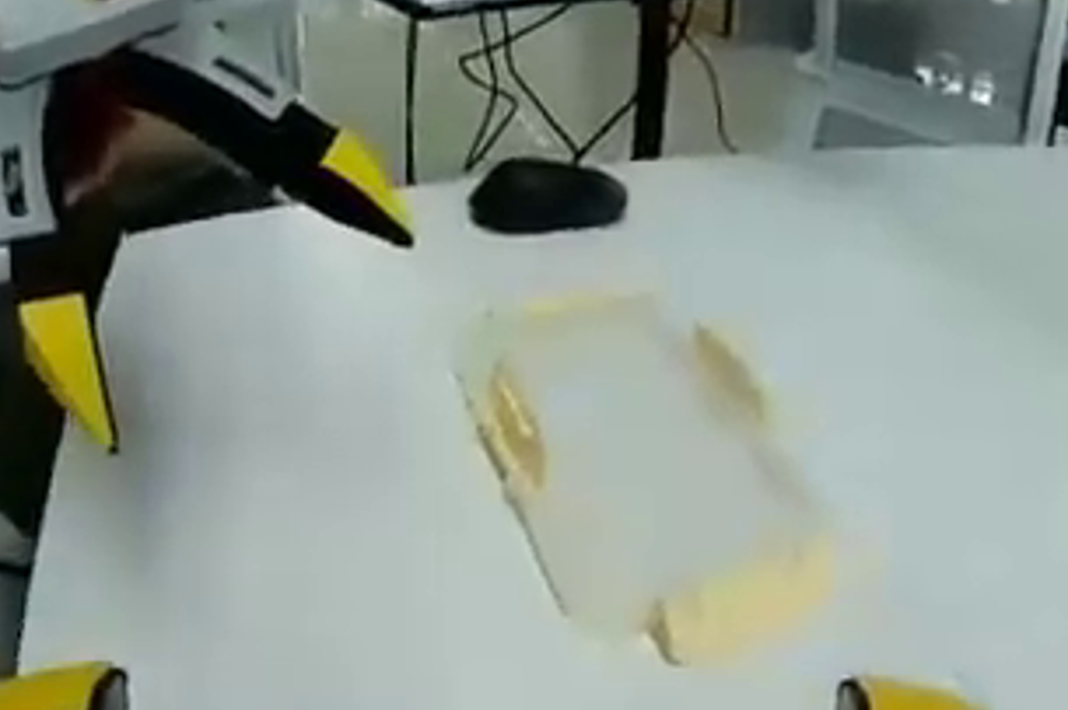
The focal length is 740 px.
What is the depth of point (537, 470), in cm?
25.8
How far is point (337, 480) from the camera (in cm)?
28.5
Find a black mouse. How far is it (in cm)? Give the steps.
Position in the image: (526, 197)
Edge pixels: (474, 195), (625, 195)
Size in pixels = 625 - 474 = 151 px
True size ≈ 9.9 cm
Distance = focal length * true size / size in pixels = 740 * 9.9 / 151 = 48.5 cm
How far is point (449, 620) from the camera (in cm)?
22.9
